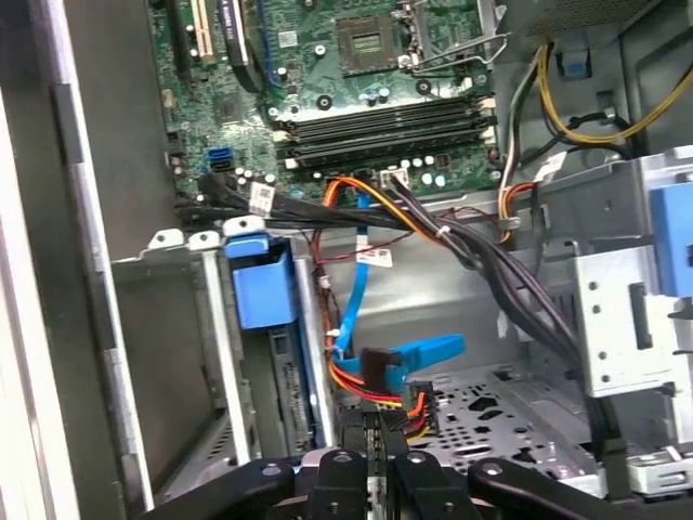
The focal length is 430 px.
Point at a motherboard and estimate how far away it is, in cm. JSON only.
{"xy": [289, 94], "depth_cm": 32.2}
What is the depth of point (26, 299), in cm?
17.0
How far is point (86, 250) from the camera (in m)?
0.172
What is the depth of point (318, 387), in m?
0.198
